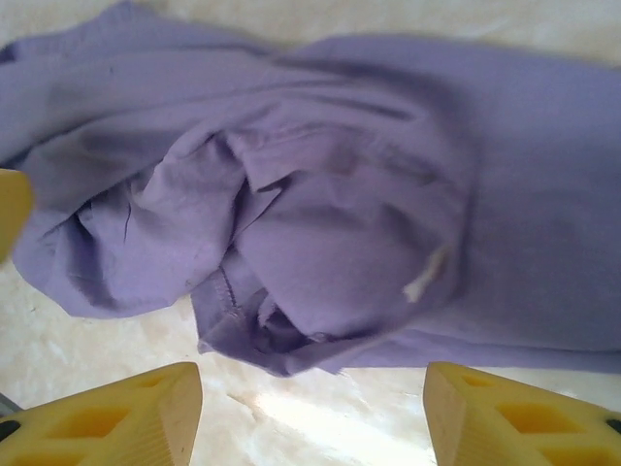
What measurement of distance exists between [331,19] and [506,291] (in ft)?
0.601

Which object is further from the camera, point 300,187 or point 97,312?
point 97,312

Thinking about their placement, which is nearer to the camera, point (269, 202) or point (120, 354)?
point (269, 202)

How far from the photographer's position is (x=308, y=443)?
0.649ft

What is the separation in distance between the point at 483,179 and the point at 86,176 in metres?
0.215

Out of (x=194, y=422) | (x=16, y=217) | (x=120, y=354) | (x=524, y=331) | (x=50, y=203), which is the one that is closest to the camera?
(x=194, y=422)

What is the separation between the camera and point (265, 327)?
0.195m

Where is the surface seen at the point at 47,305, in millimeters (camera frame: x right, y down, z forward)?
(-217, 56, 310)

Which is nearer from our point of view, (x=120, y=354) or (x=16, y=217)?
(x=16, y=217)

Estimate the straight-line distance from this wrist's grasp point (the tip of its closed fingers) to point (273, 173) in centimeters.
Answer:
9.4

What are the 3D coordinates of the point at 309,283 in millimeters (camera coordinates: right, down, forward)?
(-1, 21, 176)

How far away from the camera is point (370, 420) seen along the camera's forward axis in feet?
0.609

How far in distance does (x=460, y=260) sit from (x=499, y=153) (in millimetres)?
54

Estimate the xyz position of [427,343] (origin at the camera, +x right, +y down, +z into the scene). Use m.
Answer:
(0.054, 0.049, 0.177)

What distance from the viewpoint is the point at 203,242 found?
0.182 meters

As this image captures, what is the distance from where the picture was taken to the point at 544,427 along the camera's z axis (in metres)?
0.070

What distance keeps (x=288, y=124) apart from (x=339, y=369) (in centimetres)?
11.7

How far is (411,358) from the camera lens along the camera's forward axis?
179 millimetres

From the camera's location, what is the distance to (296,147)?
161mm

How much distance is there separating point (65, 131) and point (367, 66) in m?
0.180

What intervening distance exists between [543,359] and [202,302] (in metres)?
0.172

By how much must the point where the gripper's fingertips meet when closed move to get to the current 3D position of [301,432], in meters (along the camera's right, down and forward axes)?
(-0.006, 0.068, 0.107)

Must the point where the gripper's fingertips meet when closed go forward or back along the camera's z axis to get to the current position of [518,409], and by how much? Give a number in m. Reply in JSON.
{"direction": "back", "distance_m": 0.022}

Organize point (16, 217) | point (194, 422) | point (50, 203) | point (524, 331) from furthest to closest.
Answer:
point (50, 203) > point (524, 331) > point (16, 217) > point (194, 422)

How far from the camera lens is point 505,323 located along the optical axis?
16.7 cm

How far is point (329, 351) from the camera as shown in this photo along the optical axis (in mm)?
173

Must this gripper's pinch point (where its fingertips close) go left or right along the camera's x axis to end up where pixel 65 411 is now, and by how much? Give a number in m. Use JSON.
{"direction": "left", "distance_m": 0.045}
